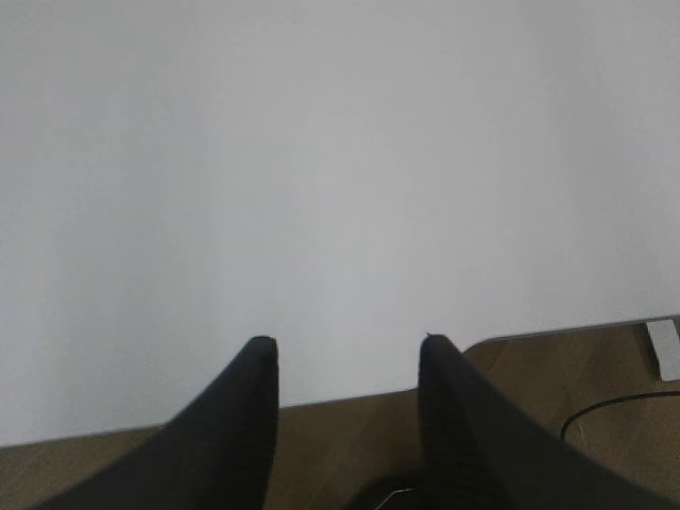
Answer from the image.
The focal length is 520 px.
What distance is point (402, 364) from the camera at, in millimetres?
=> approximately 324 millimeters
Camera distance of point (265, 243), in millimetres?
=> approximately 345 millimeters
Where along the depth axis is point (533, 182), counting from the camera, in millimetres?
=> approximately 377 millimeters
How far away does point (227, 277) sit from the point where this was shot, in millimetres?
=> approximately 336 millimeters
